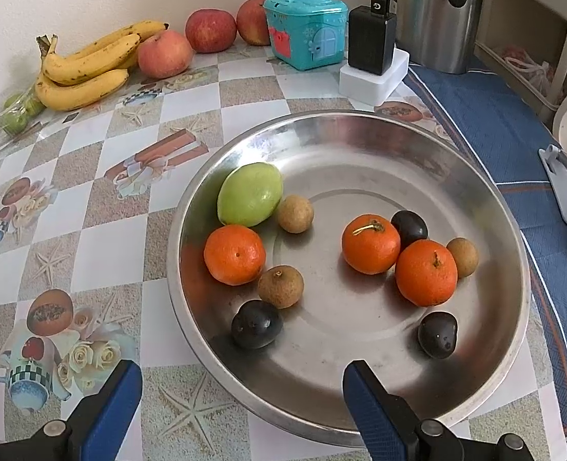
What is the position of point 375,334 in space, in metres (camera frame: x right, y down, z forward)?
(0.057, 0.060, 0.175)

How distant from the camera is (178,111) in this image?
310 mm

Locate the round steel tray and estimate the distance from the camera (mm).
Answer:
(350,145), 249 mm

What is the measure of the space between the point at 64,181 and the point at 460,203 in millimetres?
369

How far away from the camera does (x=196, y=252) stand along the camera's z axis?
0.618ft

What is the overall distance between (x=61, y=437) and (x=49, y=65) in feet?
1.620

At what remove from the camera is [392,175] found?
24.2cm

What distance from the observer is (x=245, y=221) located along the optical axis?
19.9cm

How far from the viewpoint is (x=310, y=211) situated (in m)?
0.206

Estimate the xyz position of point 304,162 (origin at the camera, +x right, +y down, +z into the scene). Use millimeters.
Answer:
(17, -54, 248)

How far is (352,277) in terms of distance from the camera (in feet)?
0.646

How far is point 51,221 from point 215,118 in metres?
0.190

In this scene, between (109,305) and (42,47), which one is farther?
(42,47)

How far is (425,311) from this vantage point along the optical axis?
18.1 centimetres

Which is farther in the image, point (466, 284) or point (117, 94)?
point (117, 94)

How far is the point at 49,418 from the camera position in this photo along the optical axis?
0.142 metres

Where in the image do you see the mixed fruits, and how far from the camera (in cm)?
[370, 245], 17.5 cm

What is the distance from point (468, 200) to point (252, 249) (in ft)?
0.545

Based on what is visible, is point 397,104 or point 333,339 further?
point 397,104
